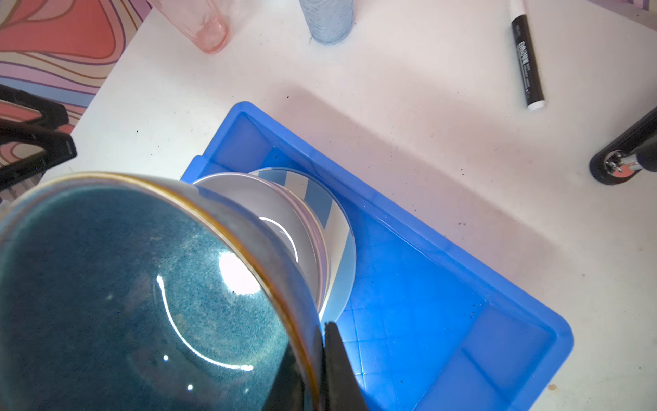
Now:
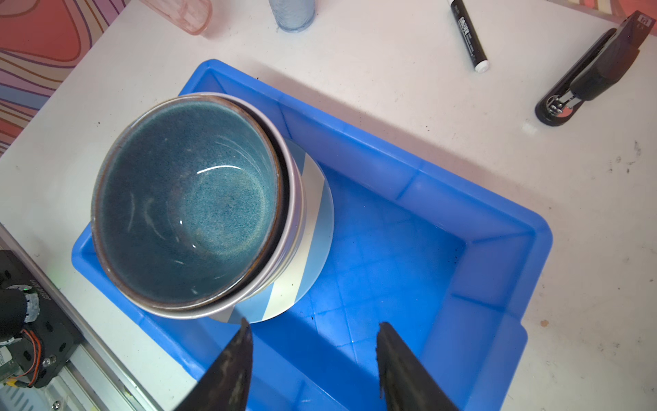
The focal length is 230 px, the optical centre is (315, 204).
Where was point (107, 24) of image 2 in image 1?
[140, 19]
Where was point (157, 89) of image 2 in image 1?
[189, 101]
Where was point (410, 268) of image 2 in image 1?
[425, 315]
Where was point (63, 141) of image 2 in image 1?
[106, 147]
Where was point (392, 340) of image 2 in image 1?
on the gripper
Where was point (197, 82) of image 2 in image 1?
[231, 125]
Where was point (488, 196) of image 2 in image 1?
[514, 291]
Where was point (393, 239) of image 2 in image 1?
[412, 285]
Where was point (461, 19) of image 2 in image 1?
[521, 43]
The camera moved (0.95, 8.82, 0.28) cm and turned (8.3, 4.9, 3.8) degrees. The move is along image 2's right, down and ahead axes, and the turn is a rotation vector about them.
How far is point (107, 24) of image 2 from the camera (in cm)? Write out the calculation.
Same point in image 1: (140, 19)
Lens distortion: small, but non-square pixels can throw off triangulation
Estimated depth ~ 48.4 cm
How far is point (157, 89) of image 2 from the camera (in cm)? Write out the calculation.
Same point in image 1: (189, 101)
Lens distortion: small, but non-square pixels can throw off triangulation
Estimated depth ~ 38.5 cm
